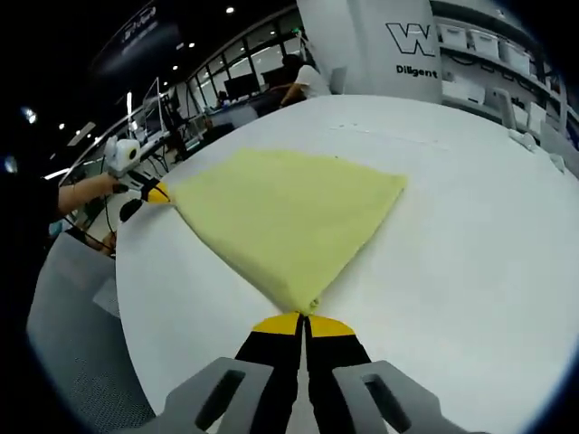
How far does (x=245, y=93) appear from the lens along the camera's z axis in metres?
2.225

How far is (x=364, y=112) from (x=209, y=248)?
0.576 metres

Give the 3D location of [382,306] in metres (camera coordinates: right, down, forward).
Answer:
(0.062, 0.061, 0.125)

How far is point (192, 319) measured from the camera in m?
0.147

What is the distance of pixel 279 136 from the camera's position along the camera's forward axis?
459 millimetres

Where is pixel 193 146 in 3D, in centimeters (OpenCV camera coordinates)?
(-237.0, -176.6, 349.4)

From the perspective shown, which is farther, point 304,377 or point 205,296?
point 205,296

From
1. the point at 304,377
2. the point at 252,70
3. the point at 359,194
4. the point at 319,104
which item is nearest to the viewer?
the point at 304,377

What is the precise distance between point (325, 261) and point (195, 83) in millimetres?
6814

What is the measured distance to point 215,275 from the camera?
18.1 cm

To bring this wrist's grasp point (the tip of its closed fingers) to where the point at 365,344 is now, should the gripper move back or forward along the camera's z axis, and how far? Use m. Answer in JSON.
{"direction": "back", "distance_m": 0.019}

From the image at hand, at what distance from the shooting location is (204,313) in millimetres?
151

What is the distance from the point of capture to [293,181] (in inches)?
10.17

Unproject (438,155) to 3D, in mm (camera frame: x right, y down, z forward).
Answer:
(243, -124, 254)

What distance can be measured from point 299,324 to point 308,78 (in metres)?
2.127

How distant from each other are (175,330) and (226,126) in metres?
2.681

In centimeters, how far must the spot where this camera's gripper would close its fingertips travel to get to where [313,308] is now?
1.0

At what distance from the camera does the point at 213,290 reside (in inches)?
6.60

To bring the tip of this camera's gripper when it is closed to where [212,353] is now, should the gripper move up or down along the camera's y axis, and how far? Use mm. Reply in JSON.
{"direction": "down", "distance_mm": 51}

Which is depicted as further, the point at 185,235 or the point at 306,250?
the point at 185,235

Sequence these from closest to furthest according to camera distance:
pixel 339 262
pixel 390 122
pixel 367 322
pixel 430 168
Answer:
pixel 367 322, pixel 339 262, pixel 430 168, pixel 390 122

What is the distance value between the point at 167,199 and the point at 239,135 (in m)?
0.390

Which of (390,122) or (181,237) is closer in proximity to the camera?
(181,237)

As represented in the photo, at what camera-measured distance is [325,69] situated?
1756 mm

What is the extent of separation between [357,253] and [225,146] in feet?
1.795

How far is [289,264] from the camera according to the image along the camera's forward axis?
0.531 feet

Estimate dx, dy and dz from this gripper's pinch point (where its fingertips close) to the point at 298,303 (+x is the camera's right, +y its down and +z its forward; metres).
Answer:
(-0.013, 0.002, 0.007)
